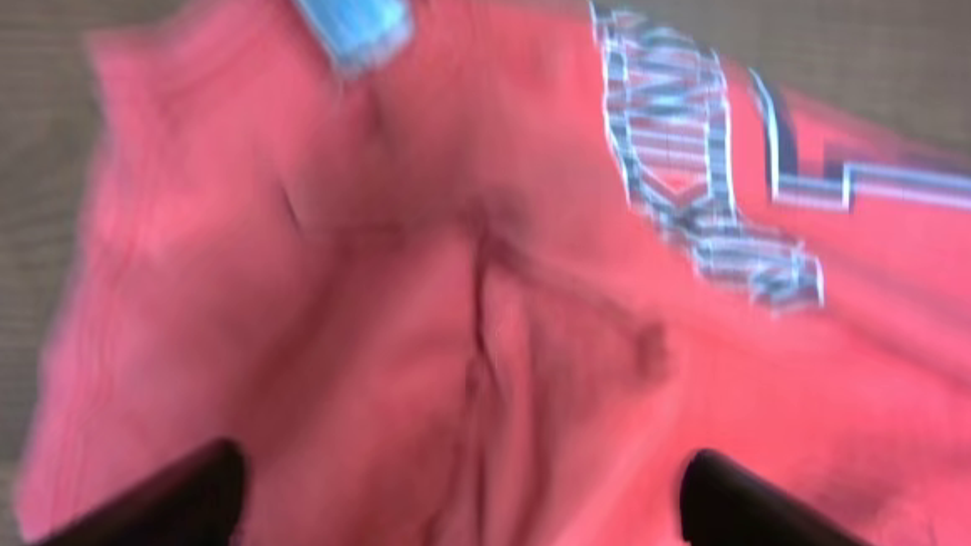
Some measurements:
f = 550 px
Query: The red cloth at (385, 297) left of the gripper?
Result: yes
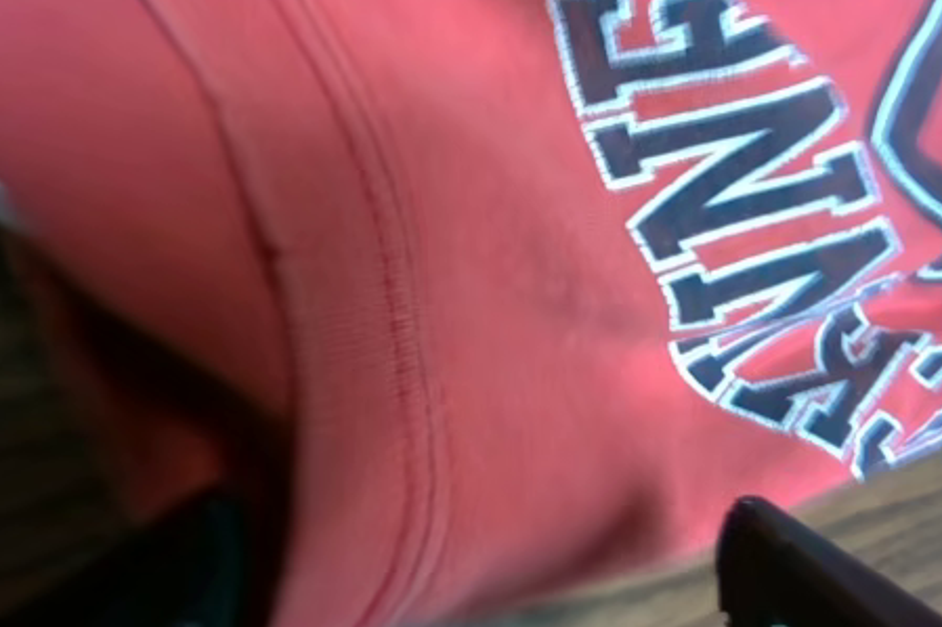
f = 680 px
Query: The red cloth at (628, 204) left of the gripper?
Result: no
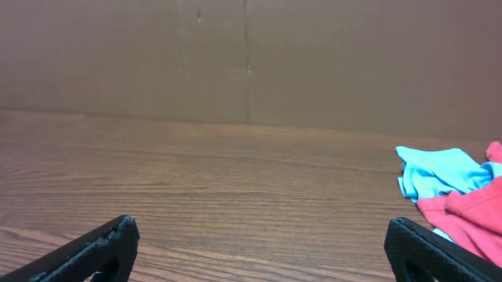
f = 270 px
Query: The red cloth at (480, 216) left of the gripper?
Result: no
